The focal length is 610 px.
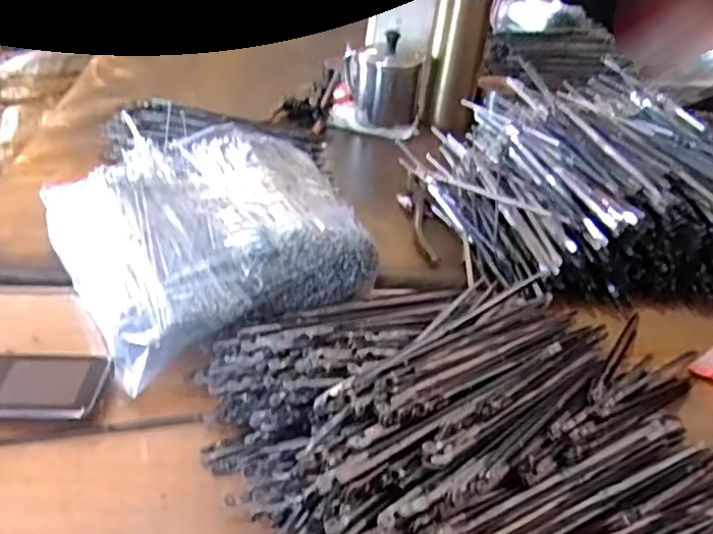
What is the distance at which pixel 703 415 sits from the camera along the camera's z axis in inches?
17.07

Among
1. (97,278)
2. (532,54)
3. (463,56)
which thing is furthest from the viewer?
(532,54)

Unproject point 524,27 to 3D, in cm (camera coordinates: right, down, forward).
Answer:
(32.1, -45.9, 116.8)

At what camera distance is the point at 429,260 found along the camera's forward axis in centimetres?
54.4

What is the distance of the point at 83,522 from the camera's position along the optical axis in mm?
339

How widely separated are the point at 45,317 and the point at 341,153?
1.357 ft

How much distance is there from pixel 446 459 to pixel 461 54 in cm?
61.7

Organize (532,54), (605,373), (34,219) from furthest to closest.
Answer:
(532,54)
(34,219)
(605,373)

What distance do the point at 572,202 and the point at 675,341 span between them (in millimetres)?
138

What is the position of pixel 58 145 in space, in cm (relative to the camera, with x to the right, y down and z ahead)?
(-33.2, -13.6, 68.0)

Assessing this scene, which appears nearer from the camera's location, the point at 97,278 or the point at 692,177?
the point at 97,278

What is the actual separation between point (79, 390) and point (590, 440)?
30.8cm

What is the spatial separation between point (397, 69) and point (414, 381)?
0.526m

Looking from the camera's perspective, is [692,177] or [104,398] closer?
[104,398]

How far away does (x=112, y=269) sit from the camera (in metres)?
0.432

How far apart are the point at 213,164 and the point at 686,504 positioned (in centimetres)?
42.8

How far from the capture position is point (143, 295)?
40.7 centimetres

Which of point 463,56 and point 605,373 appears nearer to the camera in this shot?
point 605,373

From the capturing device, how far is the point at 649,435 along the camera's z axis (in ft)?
1.155

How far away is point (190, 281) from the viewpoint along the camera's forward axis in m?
0.419

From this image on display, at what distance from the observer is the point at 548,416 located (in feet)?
1.067

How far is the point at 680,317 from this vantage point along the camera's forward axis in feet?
1.711

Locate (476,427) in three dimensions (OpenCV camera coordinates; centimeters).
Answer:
(5.9, 7.9, 30.0)
